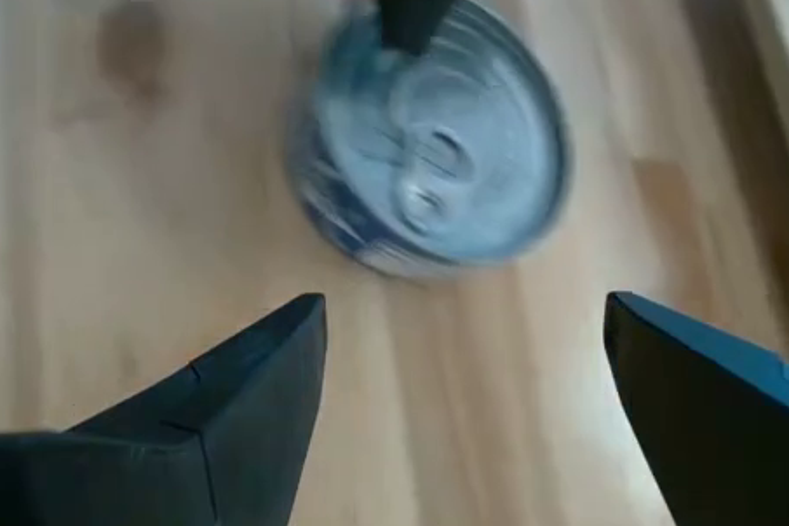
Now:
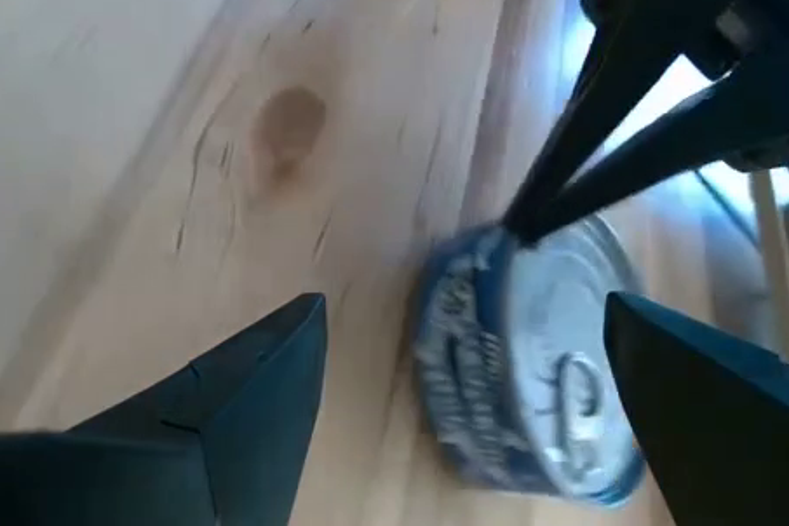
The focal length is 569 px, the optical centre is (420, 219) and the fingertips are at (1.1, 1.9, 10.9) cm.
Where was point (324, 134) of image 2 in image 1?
[170, 39]
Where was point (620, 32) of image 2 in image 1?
out of view
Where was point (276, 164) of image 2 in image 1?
[136, 86]
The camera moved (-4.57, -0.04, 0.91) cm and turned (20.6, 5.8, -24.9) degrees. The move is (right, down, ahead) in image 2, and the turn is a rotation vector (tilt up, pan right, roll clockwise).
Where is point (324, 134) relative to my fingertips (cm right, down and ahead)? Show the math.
Same point in image 1: (170, 39)
Lens distortion: small
With the camera's turn undone = (170, 39) rotated by (-20.6, -5.8, 24.9) degrees = (177, 144)
Disparity in x = 177 - 324 = -147 px
Pixels from centre = 177 - 420 = -243 px
Depth = (focal length × move right - pixels from centre × move ahead) / disparity = (569 × (-4.57) - (-243) × 0.91) / (-147) = (-2600.33 - (-221.13)) / (-147) = -2379.2 / (-147) = 16.2 cm
Right of the camera = (x - centre x) × depth / focal length = (324 - 420) × 16.2 / 569 = -2.7 cm
Down from the camera = (y - centre y) × depth / focal length = (134 - 219) × 16.2 / 569 = -2.4 cm
From the fingertips = (right, down, depth) - fingertips = (-2.7, -2.4, 16.2) - (1.1, 1.9, 10.9) = (-3.8, -4.3, 5.3) cm
Between the fingers? no
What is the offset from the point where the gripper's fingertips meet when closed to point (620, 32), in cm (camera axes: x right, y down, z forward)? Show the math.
Same point in image 1: out of view, so can't triangulate
Depth by eye ≈ 13.7 cm
Right of the camera = (x - centre x) × depth / focal length = (620 - 420) × 13.7 / 569 = 4.8 cm
Down from the camera = (y - centre y) × depth / focal length = (32 - 219) × 13.7 / 569 = -4.5 cm
From the fingertips = (right, down, depth) - fingertips = (4.8, -4.5, 13.7) - (1.1, 1.9, 10.9) = (3.7, -6.4, 2.8) cm
Between the fingers? no
